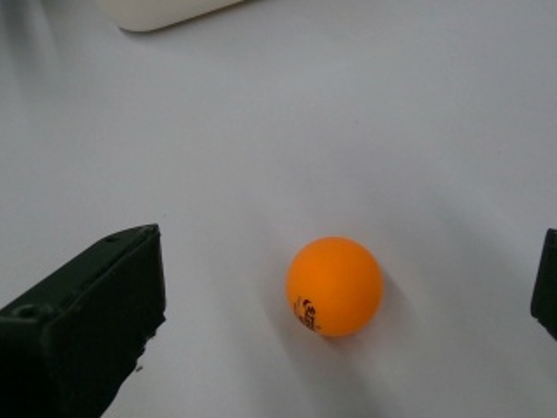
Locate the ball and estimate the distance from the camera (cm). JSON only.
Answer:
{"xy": [335, 286], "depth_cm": 14.1}

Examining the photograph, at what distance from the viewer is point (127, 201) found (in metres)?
0.221

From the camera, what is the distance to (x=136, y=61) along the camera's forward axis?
29.1 cm

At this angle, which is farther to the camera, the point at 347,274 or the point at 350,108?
the point at 350,108

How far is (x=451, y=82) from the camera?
0.796 feet

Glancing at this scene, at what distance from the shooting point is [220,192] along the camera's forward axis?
0.216m

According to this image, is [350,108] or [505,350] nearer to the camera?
[505,350]

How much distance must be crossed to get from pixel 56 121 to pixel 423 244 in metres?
0.247

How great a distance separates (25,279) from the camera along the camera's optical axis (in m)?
0.202

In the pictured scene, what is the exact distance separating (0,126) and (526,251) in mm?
328

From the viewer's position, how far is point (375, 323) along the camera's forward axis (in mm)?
167

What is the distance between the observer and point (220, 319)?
17.7 cm

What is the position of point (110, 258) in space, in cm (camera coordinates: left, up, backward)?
(3.1, -0.9, -7.3)

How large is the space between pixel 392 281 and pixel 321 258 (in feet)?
0.163

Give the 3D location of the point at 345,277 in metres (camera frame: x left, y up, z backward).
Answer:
(-0.026, -0.026, -0.142)

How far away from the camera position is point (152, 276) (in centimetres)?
8.2

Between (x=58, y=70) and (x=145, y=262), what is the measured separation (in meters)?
0.279

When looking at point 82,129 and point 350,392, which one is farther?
point 82,129
